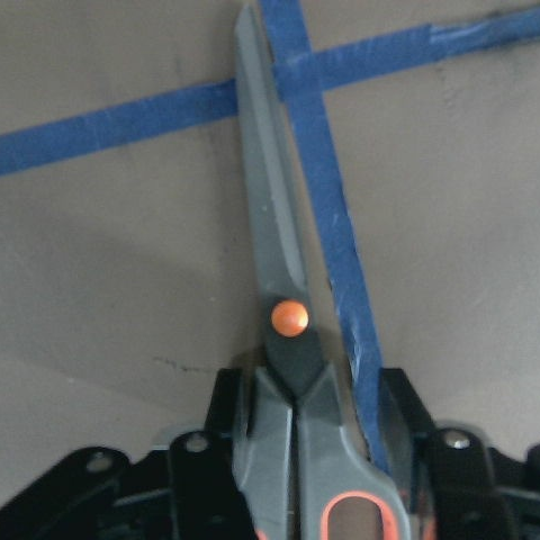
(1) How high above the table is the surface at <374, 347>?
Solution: 0.0 cm.
